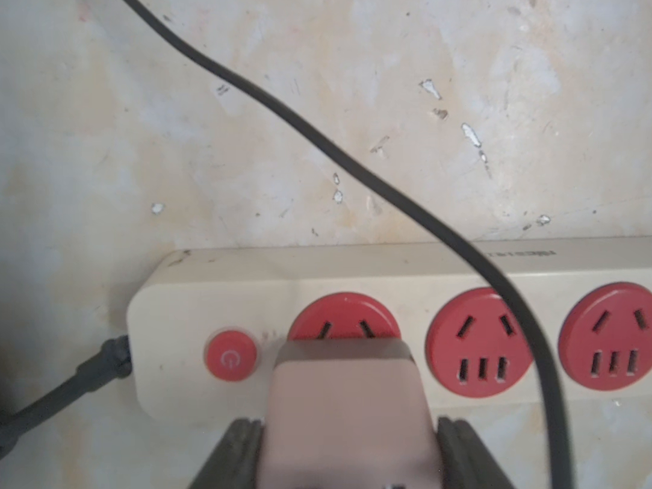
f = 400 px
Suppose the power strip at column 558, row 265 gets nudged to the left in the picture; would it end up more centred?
Yes
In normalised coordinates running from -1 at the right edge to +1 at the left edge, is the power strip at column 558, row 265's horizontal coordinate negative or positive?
Negative
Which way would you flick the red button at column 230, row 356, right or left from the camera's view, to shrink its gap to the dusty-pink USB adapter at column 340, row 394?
Right
